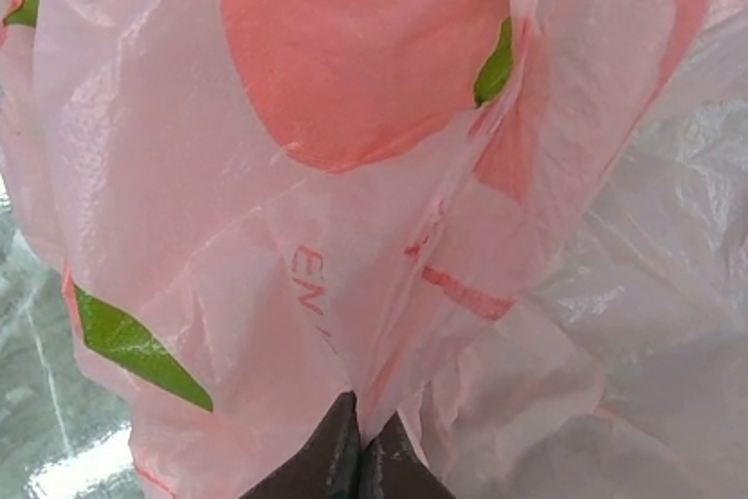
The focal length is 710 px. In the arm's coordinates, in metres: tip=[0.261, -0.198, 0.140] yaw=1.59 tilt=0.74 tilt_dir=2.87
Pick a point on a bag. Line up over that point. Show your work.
Bag: pixel (505, 164)
Spot straight below the gripper: (300, 317)
Error right in the image: about 0.030 m
Error up in the image: about 0.051 m
Image right, in the arm's axes = (cos(yaw), sin(yaw)) = (cos(1.59), sin(1.59)) = (-0.019, 1.000)
Image up, in the arm's axes = (-sin(yaw), cos(yaw)) = (-1.000, -0.019)
Move = error right * image right + error up * image up = 0.030 * (-0.019, 1.000) + 0.051 * (-1.000, -0.019) = (-0.052, 0.029) m
Goal = tip + move = (0.261, -0.198) + (-0.052, 0.029) = (0.209, -0.169) m
Distance to move = sqrt((-0.052)^2 + 0.029^2) = 0.060 m
Lined up before the move (within 0.02 m)? 0.060 >= 0.02, so no
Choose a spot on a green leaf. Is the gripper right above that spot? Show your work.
Green leaf: pixel (118, 335)
Spot straight below the gripper: (300, 317)
Error right in the image: about -0.055 m
Error up in the image: about 0.009 m, ignoring height (the point only appears below the landing spot because of the viewpoint)
Image right, in the arm's axes = (cos(yaw), sin(yaw)) = (cos(1.59), sin(1.59)) = (-0.019, 1.000)
Image up, in the arm's axes = (-sin(yaw), cos(yaw)) = (-1.000, -0.019)
Move = error right * image right + error up * image up = -0.055 * (-0.019, 1.000) + 0.009 * (-1.000, -0.019) = (-0.008, -0.055) m
Goal = tip + move = (0.261, -0.198) + (-0.008, -0.055) = (0.253, -0.253) m
Distance to move = sqrt((-0.008)^2 + (-0.055)^2) = 0.056 m
Lined up (within 0.02 m)? 0.056 >= 0.02, so no
